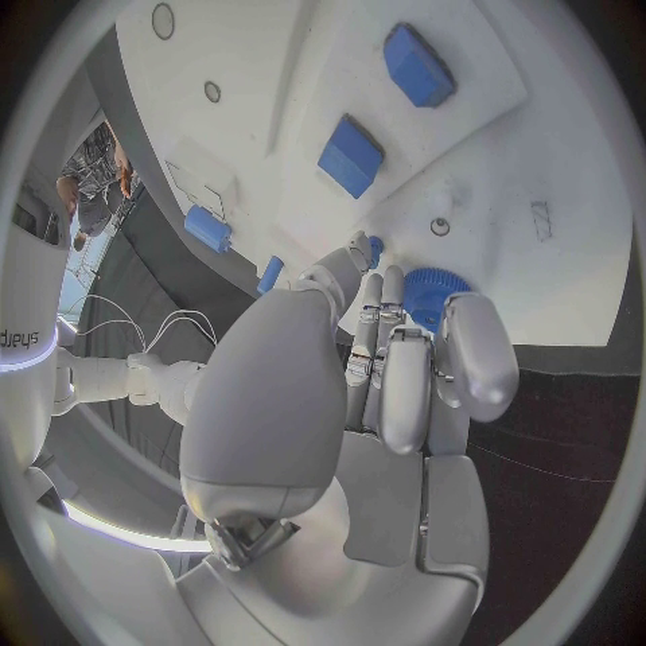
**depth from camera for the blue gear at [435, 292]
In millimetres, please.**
118

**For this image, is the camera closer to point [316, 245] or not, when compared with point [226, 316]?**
yes

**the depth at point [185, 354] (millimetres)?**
1017

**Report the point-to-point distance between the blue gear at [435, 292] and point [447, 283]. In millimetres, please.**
12

